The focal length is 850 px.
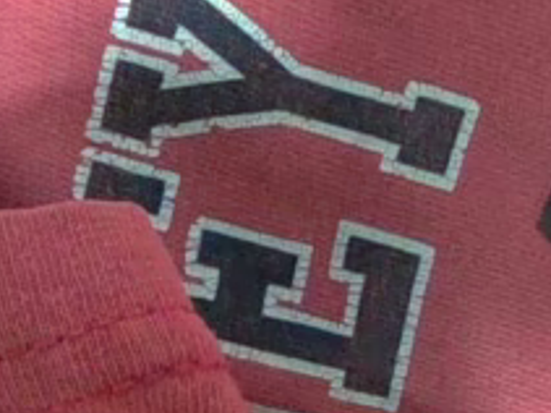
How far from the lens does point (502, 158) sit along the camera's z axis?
105 millimetres

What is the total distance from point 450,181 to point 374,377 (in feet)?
0.087

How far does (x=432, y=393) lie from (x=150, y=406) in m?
0.037

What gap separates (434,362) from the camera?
10.7 cm

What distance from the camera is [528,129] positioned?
0.105m

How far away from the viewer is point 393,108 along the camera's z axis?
0.345ft

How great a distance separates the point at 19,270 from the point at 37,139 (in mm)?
21

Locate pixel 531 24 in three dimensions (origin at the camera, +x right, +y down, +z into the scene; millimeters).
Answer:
(31, -22, 104)

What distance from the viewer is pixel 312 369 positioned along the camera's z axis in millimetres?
107

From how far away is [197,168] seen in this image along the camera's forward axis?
0.106 metres

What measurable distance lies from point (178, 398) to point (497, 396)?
0.138 ft

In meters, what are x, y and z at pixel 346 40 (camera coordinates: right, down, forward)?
(0.009, -0.020, 0.105)

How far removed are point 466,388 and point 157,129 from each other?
0.166ft

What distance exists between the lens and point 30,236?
0.092m

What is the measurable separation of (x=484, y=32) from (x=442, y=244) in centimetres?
2.6

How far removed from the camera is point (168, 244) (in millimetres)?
107

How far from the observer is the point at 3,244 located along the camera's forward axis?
9.2cm

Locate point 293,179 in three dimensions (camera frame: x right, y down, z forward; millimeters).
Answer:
(2, -3, 106)
